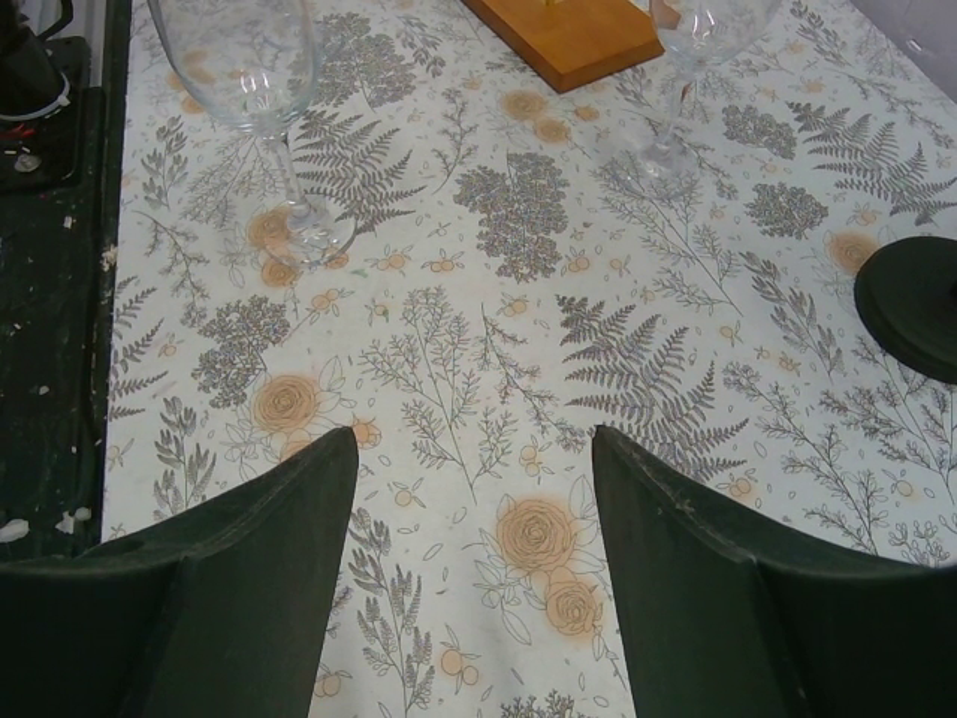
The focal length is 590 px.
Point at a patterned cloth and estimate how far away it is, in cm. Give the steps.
Pixel: (516, 302)
Edges: (114, 359), (891, 359)
Apparent size = 891 - 114 = 777 px
Physical size: about 50.9 cm
Depth = focal length * physical size / apparent size = 590 * 50.9 / 777 = 38.6 cm
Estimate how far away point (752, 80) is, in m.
0.524
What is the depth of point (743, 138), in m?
0.486
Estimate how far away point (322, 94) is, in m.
0.515
